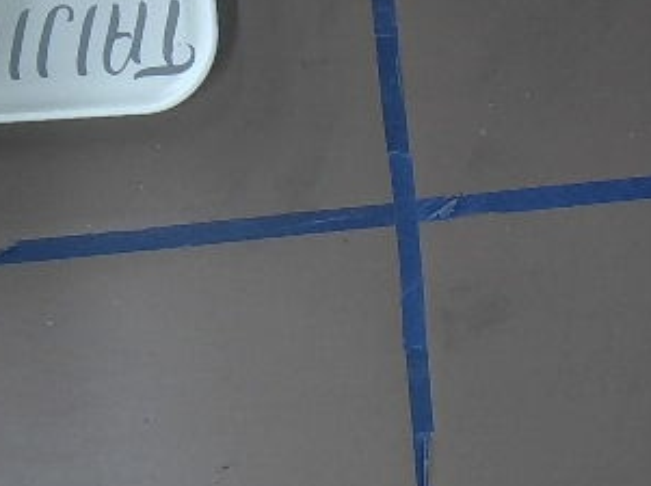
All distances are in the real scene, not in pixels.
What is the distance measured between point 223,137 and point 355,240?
7.3cm

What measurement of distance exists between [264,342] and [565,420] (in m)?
0.14

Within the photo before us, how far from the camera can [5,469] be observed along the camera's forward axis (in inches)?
18.18

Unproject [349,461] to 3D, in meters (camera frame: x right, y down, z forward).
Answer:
(0.011, 0.101, 0.459)

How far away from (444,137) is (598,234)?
0.265 feet

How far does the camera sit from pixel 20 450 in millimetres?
461

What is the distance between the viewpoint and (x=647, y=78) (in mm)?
436

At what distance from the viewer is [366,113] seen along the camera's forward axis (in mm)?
442

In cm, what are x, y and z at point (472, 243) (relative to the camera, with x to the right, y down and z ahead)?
(6.5, 0.0, 44.6)

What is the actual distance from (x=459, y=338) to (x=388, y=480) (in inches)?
2.94

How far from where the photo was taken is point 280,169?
0.45 m

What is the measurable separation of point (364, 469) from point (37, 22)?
9.63 inches

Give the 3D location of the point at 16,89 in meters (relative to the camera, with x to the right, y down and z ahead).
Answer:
(-0.134, -0.066, 0.445)

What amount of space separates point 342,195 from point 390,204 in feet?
0.07

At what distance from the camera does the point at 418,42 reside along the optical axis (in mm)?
438

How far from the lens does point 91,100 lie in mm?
444

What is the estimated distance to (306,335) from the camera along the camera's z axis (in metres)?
0.45

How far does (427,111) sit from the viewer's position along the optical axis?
44.1cm
